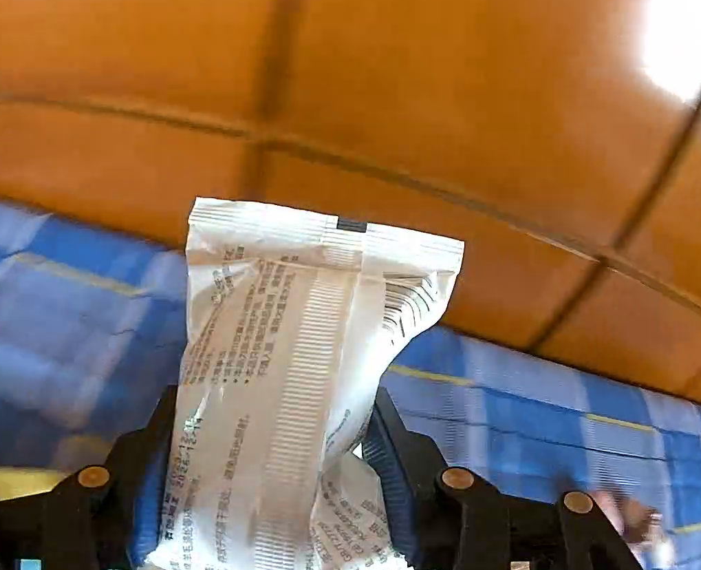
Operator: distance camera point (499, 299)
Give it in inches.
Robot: about 17.9 inches
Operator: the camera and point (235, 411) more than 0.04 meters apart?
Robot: yes
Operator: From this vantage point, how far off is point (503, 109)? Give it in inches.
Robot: about 12.3 inches
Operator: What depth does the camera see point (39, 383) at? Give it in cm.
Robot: about 27.8 centimeters
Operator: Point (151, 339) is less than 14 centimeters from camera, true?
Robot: no
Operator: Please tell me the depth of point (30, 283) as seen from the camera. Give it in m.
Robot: about 0.337 meters
